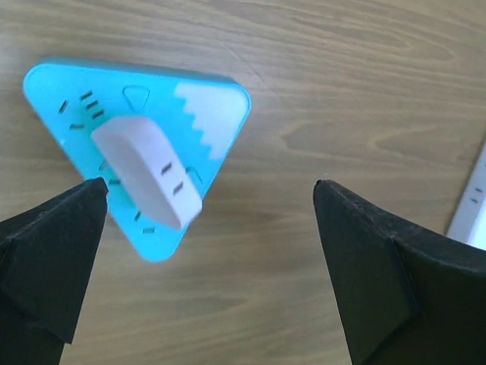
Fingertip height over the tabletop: 13.7 cm
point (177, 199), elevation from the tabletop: 9.1 cm
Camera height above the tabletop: 26.8 cm
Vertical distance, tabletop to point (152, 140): 8.9 cm
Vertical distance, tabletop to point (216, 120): 4.7 cm
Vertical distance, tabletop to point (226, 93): 4.9 cm
